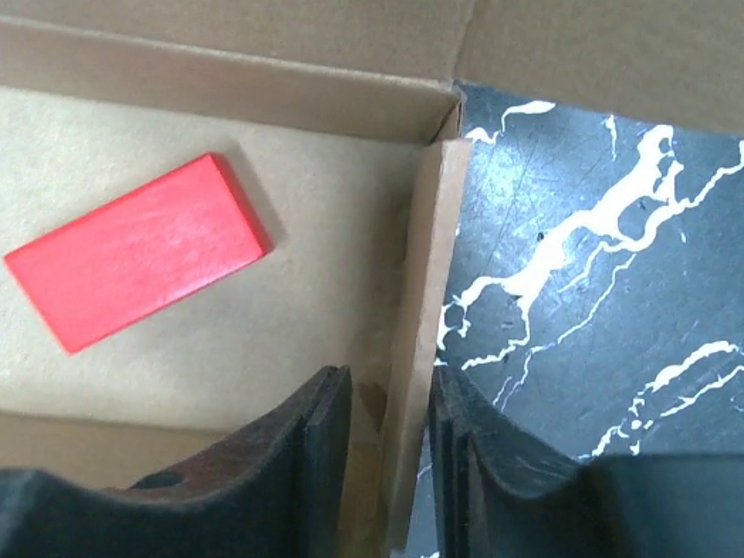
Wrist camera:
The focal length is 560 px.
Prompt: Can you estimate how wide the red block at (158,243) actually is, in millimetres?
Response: Something like 27 millimetres.

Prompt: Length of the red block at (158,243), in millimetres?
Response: Around 58 millimetres, longest side.

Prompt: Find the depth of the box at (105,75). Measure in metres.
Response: Roughly 0.120 metres.

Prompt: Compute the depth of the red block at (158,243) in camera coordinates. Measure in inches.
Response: It's 5.3 inches away.

